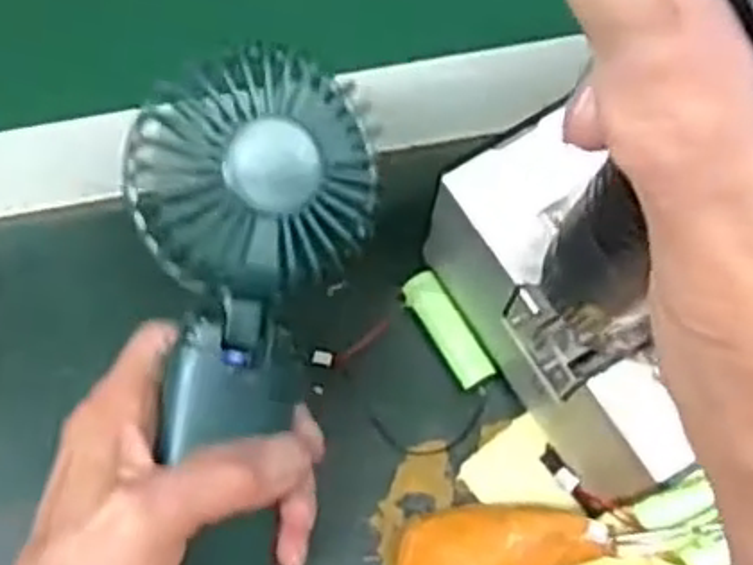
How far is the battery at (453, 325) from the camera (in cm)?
41.6
